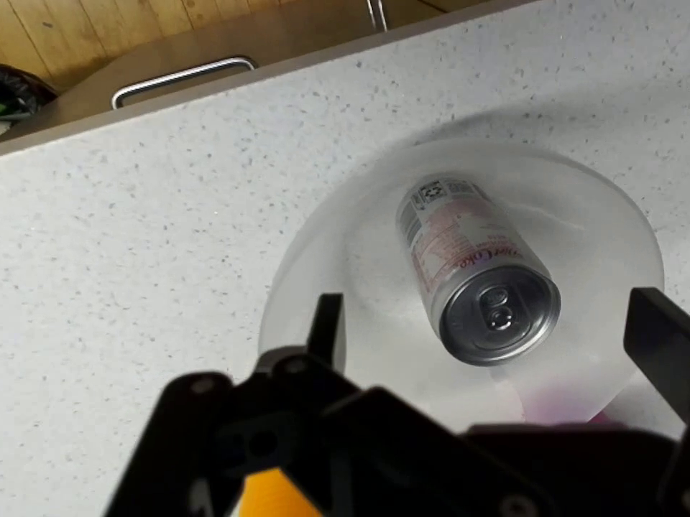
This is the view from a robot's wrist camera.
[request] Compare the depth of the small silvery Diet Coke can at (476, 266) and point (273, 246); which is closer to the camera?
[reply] The small silvery Diet Coke can at (476, 266).
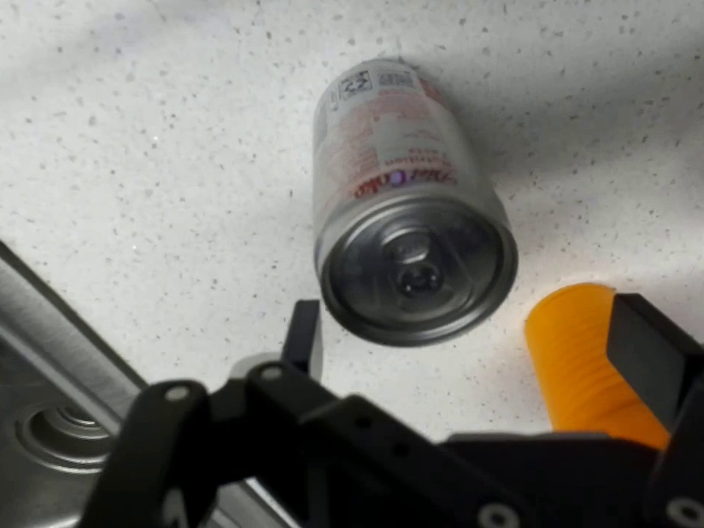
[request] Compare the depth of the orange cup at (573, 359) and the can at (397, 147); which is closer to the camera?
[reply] The can.
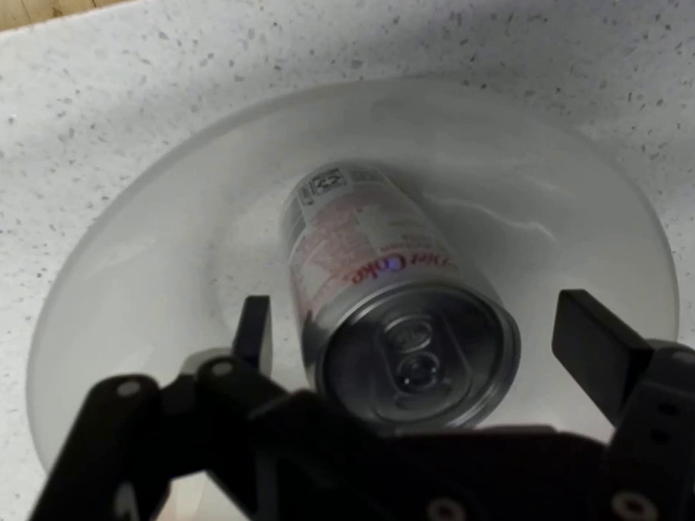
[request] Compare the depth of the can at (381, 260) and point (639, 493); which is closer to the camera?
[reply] Point (639, 493).
